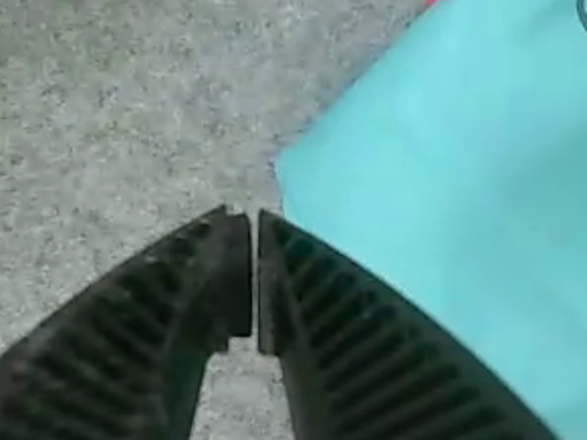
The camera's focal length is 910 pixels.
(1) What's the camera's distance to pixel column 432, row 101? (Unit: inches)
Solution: 8.3 inches.
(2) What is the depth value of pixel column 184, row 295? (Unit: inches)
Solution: 4.5 inches.
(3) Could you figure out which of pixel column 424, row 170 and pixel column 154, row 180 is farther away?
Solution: Pixel column 154, row 180.
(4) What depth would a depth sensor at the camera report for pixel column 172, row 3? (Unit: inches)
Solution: 9.4 inches.
